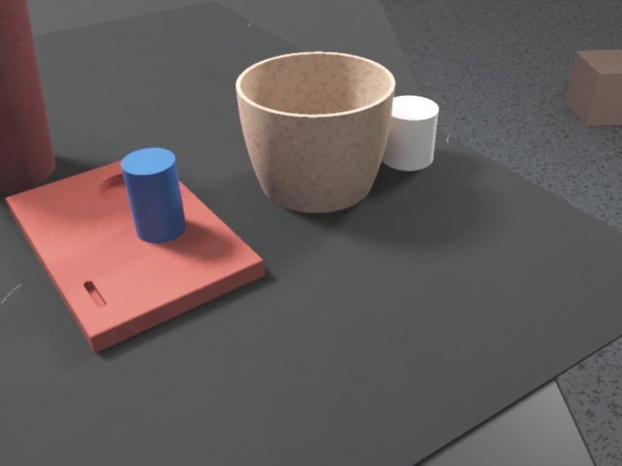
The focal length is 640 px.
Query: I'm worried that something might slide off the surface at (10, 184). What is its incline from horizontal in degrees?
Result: 84
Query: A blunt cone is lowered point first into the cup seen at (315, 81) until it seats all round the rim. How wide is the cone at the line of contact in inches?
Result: 3
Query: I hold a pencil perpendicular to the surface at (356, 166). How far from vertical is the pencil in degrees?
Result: 81
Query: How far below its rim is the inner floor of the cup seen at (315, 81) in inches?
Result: 2
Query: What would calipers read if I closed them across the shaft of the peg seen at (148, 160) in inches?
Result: 1
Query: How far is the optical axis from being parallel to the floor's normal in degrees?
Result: 53
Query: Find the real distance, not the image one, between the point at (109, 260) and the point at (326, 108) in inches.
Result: 6
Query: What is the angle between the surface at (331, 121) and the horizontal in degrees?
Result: 89
